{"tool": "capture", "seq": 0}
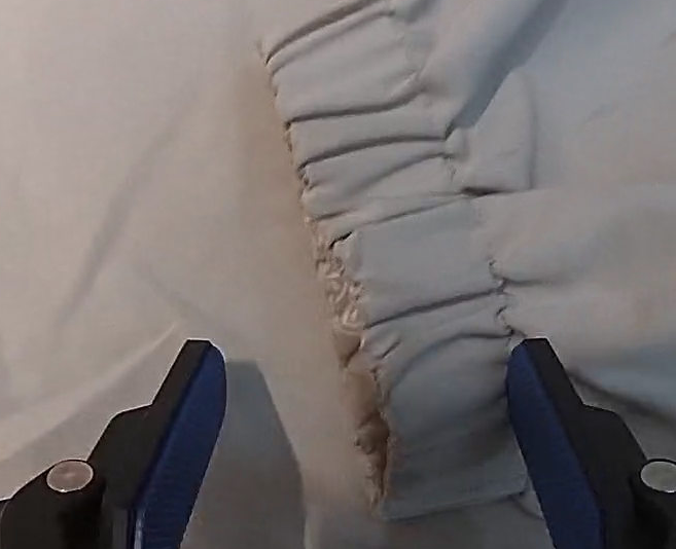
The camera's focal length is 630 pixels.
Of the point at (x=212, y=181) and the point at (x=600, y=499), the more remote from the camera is the point at (x=212, y=181).
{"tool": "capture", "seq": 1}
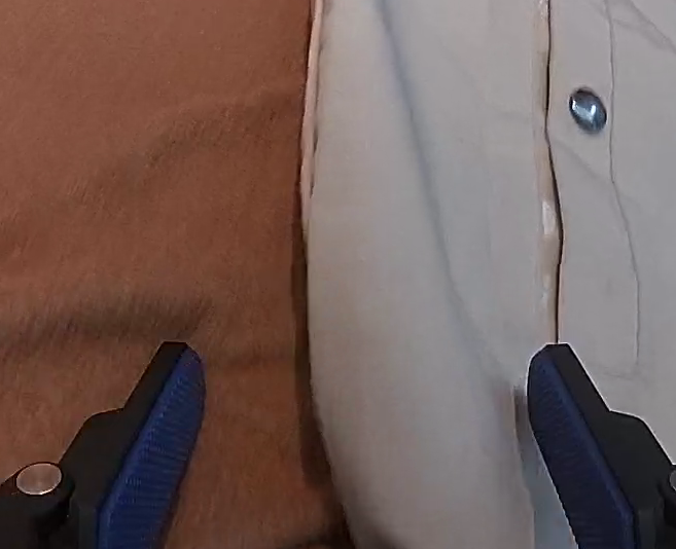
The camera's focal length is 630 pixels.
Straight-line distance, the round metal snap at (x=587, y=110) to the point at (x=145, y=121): 13 centimetres.
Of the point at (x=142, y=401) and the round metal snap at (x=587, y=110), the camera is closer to the point at (x=142, y=401).
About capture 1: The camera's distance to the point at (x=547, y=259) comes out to 15 centimetres.
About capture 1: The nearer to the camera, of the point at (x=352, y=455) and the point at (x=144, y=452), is the point at (x=144, y=452).
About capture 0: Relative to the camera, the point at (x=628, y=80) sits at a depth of 14 centimetres.
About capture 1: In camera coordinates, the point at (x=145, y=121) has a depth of 13 centimetres.
